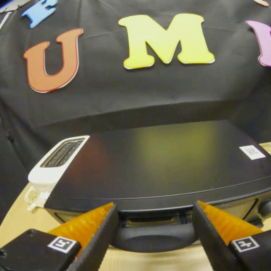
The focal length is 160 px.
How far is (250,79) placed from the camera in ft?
1.58

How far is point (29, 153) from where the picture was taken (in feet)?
2.15

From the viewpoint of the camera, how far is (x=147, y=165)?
0.21 metres

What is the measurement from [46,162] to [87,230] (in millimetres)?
286

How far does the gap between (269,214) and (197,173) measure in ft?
0.41

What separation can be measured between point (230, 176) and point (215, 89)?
1.609ft

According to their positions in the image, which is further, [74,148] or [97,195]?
[74,148]

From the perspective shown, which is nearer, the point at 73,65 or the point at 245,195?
the point at 245,195

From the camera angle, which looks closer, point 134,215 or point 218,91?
point 134,215

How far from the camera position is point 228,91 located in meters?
0.52

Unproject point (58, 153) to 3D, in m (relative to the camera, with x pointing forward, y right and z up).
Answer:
(0.354, -0.194, -0.049)

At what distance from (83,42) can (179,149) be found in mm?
588

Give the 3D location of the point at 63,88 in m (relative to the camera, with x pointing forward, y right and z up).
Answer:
(0.547, -0.291, 0.214)

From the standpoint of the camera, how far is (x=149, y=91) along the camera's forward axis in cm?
54.4

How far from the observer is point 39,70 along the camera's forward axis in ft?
1.69

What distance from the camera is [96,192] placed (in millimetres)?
169

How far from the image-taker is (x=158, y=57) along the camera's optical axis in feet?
1.64
